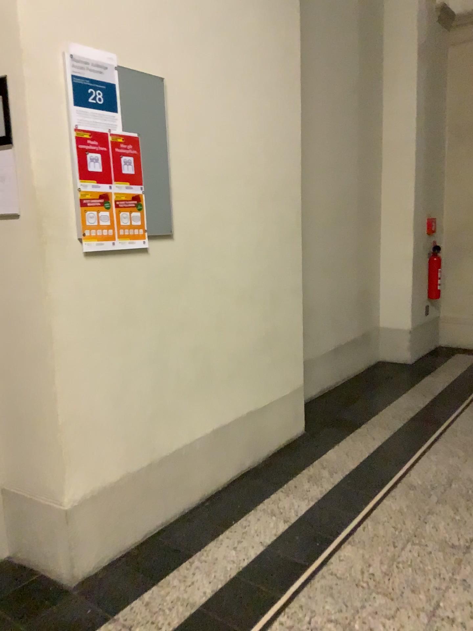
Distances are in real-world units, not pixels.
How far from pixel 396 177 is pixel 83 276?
3.34 m

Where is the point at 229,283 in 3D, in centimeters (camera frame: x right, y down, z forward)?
(-3, -12, 253)

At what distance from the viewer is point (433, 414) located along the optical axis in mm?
3348

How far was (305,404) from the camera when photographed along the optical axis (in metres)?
3.69

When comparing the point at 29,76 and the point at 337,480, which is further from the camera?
the point at 337,480

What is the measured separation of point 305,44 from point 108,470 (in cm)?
290

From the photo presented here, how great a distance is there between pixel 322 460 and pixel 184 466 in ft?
2.65

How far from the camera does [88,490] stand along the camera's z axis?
1927 mm

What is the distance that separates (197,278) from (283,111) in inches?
44.0

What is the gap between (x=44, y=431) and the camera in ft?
6.03

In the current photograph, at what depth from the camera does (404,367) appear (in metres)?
4.59

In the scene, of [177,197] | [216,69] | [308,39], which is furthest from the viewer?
[308,39]

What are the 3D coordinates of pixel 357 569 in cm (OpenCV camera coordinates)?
(44, 94, 188)

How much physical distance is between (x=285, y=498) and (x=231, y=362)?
2.24 feet

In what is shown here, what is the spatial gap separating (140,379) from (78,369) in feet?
1.04

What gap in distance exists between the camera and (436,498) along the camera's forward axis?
235 centimetres

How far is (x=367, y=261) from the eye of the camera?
174 inches

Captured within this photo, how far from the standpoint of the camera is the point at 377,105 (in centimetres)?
430

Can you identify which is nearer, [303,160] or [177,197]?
[177,197]

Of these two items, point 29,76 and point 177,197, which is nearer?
point 29,76

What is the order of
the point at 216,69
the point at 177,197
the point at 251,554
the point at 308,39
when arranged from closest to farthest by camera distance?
the point at 251,554
the point at 177,197
the point at 216,69
the point at 308,39

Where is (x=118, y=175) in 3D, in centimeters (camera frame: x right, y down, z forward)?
(-43, -49, 190)

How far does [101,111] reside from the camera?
1.82 meters
